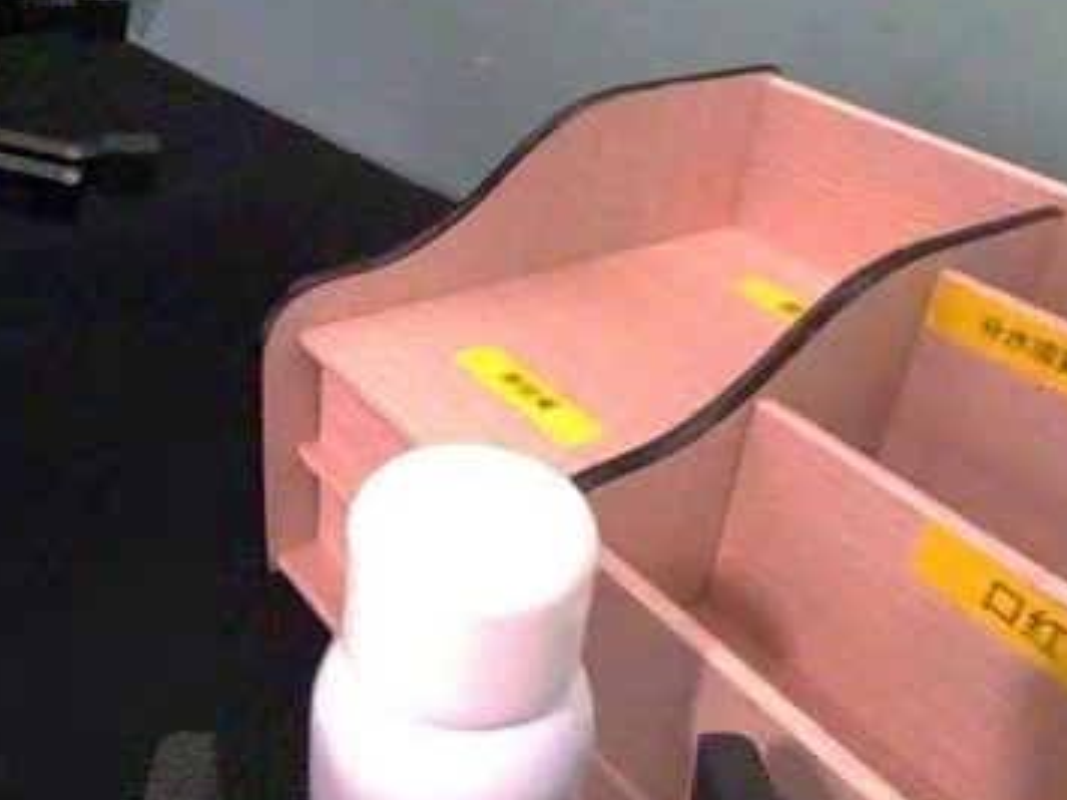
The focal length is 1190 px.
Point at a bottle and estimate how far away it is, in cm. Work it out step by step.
Pixel: (452, 732)
Opposite edges: (310, 734), (589, 742)
Span in the image = √((589 - 310)² + (742 - 734)²) = 279 px
Real span ≈ 4.1 cm
Depth = focal length · real span / span in the image = 1190 · 4.1 / 279 = 17.5 cm
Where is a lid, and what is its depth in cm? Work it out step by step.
Pixel: (473, 542)
Opposite edges: (465, 726), (475, 447)
Span in the image = √((475 - 465)² + (726 - 447)²) = 279 px
Real span ≈ 3.9 cm
Depth = focal length · real span / span in the image = 1190 · 3.9 / 279 = 16.6 cm
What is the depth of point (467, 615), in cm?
15.1
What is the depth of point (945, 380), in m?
0.294
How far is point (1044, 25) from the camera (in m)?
0.383
